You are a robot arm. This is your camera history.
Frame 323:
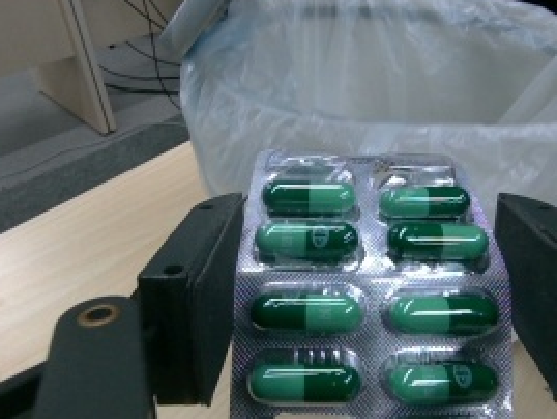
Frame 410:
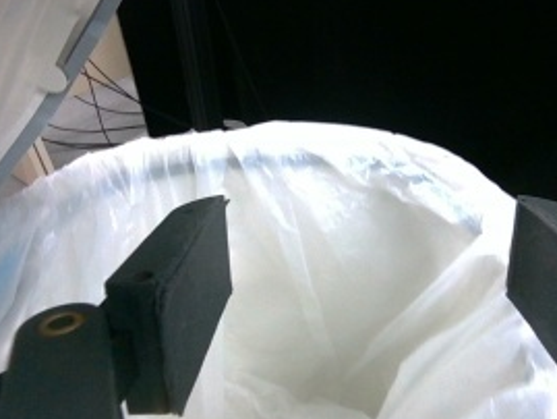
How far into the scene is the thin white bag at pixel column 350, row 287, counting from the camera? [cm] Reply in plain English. About 26.3 cm from the camera.
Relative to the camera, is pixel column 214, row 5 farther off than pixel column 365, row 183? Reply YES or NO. YES.
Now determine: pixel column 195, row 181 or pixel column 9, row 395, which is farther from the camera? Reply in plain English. That would be pixel column 195, row 181.
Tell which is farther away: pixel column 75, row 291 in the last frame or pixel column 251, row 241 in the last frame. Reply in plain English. Pixel column 251, row 241 in the last frame is the more distant one.
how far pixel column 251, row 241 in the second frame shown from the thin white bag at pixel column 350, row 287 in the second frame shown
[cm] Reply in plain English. roughly 6.4 cm
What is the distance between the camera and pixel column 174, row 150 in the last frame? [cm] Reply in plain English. Maybe 24.3 cm.
